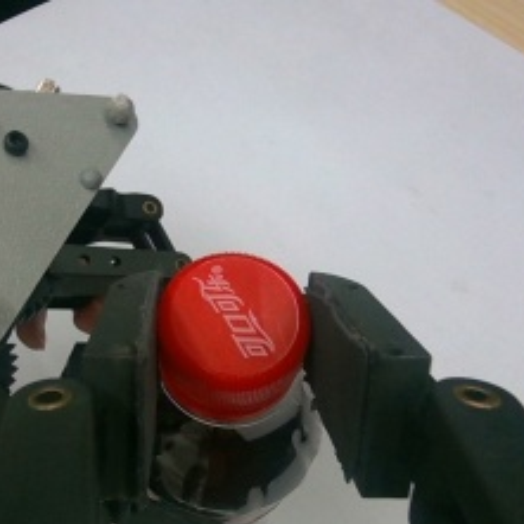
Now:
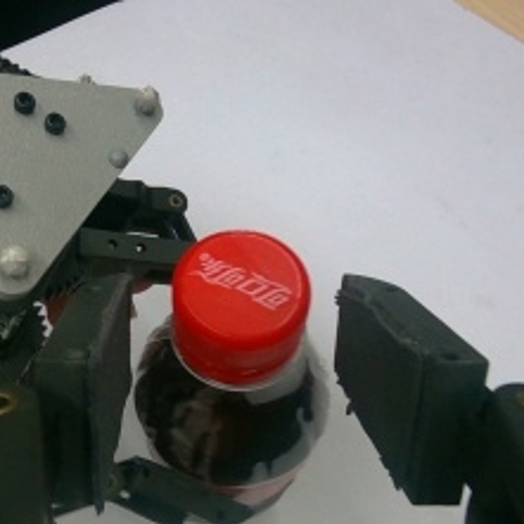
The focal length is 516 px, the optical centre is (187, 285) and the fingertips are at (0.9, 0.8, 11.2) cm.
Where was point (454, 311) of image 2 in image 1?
[429, 298]
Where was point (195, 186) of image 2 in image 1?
[163, 182]
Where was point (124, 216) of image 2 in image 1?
[95, 227]
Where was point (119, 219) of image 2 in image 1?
[89, 230]
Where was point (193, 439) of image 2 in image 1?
[184, 470]
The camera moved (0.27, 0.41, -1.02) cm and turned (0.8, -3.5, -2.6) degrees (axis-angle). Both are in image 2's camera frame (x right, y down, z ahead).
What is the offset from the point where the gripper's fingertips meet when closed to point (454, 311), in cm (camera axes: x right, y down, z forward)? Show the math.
Match in image 1: (429, 298)
Lens distortion: small
Corrected for the turn = (429, 298) rotated by (-0.8, 3.5, 2.6) degrees = (468, 318)
Shift in x = 468 − 454 = 14 px
Pixels from centre = 468 − 187 = 281 px
Depth = (focal length × move right − pixels from centre × move ahead) / shift = (516 × 0.27 − 281 × (-1.02)) / 14 = (139.32 − (-286.62)) / 14 = 425.94 / 14 = 30.4 cm
Right of the camera = (x − centre x) × depth / focal length = (454 − 187) × 30.4 / 516 = 15.7 cm
Down from the camera = (y − centre y) × depth / focal length = (311 − 285) × 30.4 / 516 = 1.5 cm
From the fingertips = (right, down, depth) − fingertips = (15.7, 1.5, 30.4) − (0.9, 0.8, 11.2) = (14.8, 0.7, 19.2) cm
Would closing now pinch that exact spot? no
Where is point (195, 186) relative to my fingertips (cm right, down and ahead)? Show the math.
Match in image 1: (163, 182)
Lens distortion: small
Corrected for the turn = (163, 182) rotated by (-0.8, 3.5, 2.6) degrees = (199, 189)
Shift in x = 199 − 195 = 4 px, too small to triangulate
Depth by eye ≈ 36.7 cm
Right of the camera = (x − centre x) × depth / focal length = (195 − 187) × 36.7 / 516 = 0.6 cm
Down from the camera = (y − centre y) × depth / focal length = (186 − 285) × 36.7 / 516 = -7.0 cm
From the fingertips = (right, down, depth) − fingertips = (0.6, -7.0, 36.7) − (0.9, 0.8, 11.2) = (-0.3, -7.8, 25.5) cm
Would closing now pinch that exact spot? no
